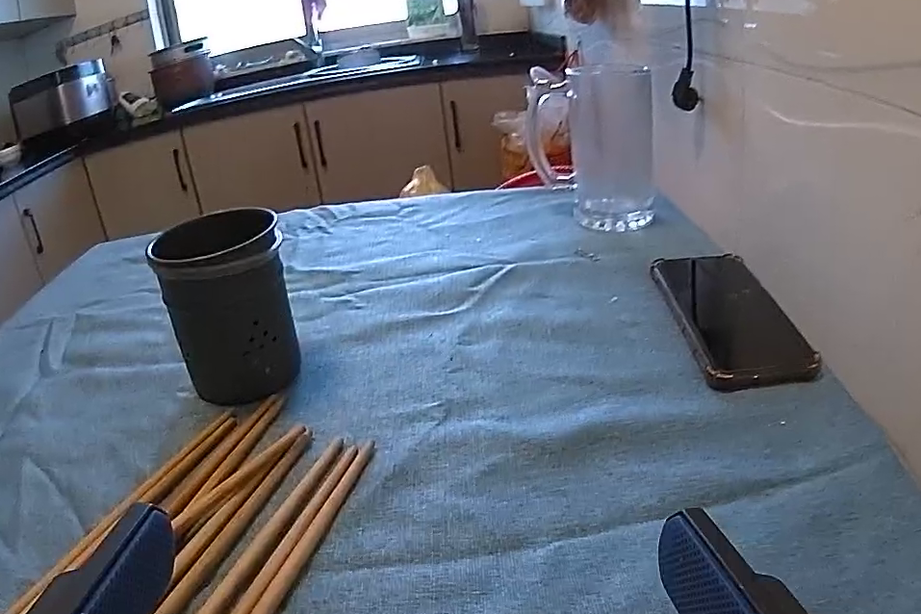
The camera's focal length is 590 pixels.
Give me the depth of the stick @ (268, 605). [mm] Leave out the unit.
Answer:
217
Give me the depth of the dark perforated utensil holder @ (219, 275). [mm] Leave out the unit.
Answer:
308
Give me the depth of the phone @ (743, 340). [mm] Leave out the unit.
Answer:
330
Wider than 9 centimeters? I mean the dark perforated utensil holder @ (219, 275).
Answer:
No
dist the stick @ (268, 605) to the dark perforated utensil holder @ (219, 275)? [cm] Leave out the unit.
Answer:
17
